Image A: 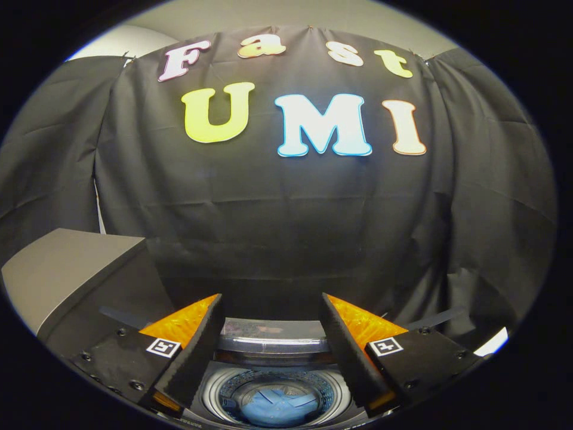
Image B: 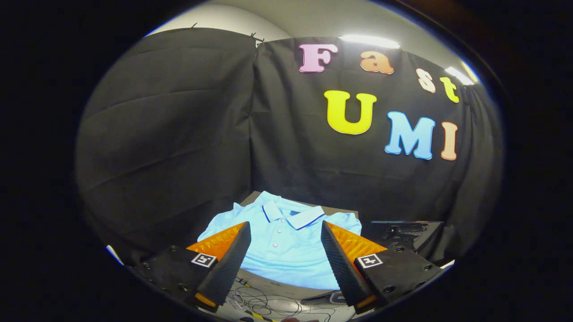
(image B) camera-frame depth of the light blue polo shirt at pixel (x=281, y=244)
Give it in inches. 11.5in.
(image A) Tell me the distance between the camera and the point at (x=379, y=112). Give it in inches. 24.5in.
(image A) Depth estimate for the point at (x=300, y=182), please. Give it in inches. 28.1in.
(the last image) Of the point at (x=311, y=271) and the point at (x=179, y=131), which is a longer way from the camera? The point at (x=179, y=131).
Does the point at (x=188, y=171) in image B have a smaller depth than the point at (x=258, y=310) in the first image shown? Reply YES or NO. YES.
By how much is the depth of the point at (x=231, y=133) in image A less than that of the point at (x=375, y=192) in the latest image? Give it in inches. 6.7in.
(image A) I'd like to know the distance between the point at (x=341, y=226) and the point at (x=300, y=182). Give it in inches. 10.1in.
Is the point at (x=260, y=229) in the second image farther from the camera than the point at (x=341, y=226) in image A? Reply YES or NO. NO.
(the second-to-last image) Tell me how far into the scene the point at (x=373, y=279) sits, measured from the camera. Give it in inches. 31.7in.
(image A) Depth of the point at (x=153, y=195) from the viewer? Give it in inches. 27.7in.
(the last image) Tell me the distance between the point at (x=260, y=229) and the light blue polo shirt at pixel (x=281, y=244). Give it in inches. 2.9in.
